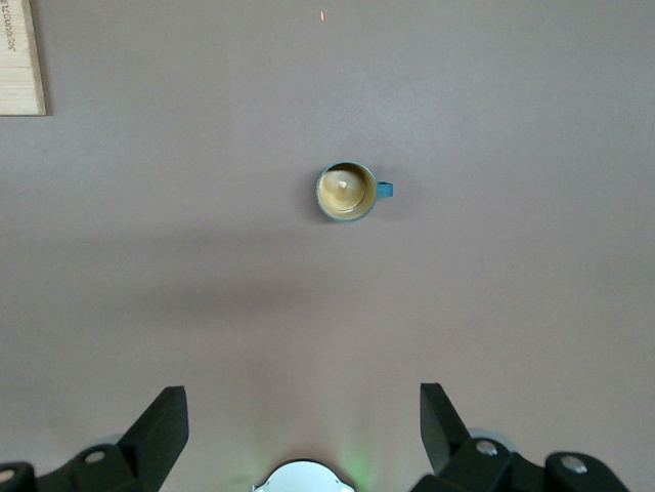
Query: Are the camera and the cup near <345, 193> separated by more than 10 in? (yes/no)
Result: yes
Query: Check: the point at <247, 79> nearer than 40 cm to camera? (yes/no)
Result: no
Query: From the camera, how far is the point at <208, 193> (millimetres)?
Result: 618 mm
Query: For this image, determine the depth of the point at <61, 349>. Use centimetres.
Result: 67.0 cm
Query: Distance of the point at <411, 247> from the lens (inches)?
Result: 25.2 in
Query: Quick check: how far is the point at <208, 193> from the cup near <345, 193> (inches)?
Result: 8.4 in
